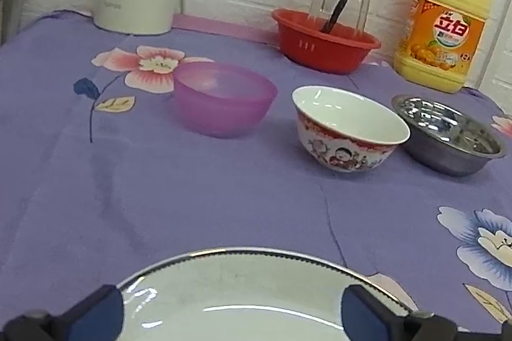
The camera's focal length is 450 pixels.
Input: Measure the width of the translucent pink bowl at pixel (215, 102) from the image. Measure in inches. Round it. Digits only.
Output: 3
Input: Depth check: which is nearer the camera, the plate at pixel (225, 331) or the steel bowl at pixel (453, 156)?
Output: plate
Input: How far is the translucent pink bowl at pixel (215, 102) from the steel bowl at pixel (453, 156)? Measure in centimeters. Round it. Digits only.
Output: 25
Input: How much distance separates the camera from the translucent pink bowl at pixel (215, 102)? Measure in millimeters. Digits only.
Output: 383
